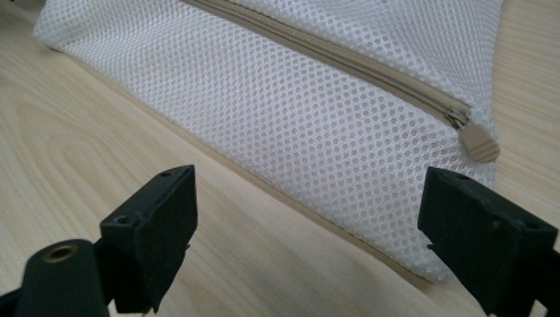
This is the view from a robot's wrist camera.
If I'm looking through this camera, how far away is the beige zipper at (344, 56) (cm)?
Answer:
I'd say 13.6 cm.
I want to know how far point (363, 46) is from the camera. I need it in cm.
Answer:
Close to 12.8 cm.
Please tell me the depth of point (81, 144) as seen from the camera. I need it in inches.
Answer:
Roughly 6.3 in from the viewpoint.
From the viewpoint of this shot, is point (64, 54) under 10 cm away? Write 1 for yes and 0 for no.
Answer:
0
